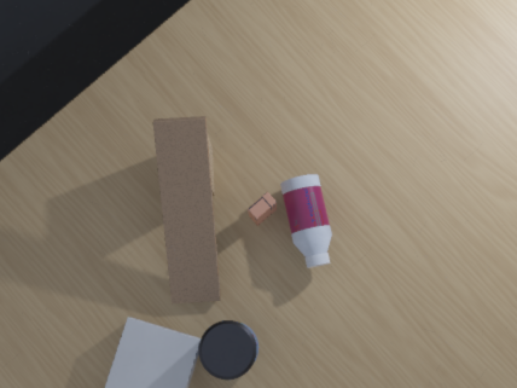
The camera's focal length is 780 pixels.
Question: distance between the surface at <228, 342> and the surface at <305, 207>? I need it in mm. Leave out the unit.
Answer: 201

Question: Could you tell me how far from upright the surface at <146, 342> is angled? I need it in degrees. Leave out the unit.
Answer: 90

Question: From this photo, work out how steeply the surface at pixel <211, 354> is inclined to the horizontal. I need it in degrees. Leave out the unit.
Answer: 0

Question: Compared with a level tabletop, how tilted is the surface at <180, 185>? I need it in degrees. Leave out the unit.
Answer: 30

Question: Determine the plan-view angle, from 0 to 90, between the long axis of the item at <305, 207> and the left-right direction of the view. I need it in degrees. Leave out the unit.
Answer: 78

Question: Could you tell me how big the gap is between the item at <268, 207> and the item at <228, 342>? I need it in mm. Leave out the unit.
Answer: 126

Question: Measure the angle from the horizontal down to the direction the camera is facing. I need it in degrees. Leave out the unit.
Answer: 80

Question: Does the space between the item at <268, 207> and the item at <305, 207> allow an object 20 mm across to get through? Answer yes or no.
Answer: No

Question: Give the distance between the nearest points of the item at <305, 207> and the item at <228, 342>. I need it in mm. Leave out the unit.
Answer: 104

